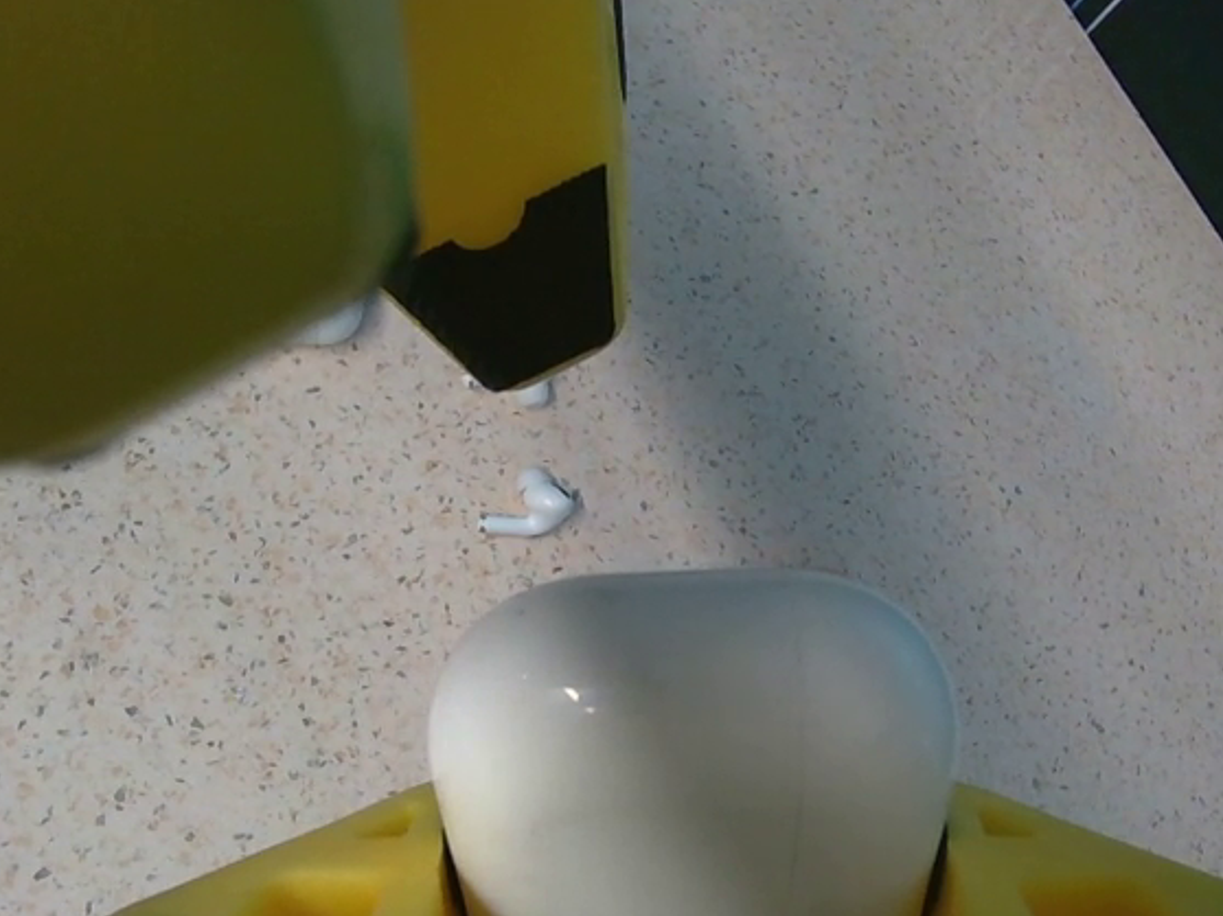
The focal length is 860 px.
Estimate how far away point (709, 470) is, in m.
0.34
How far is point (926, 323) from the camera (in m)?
0.41
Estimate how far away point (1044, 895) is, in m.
0.07
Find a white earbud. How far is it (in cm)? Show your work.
Location: (549, 502)
Endpoints: (509, 534), (557, 482)
Span in pixels = √((557 − 509)² + (534 − 482)²) = 71 px
Physical span ≈ 2.5 cm
Depth = focal length × physical span / span in pixels = 860 × 2.5 / 71 = 30.3 cm
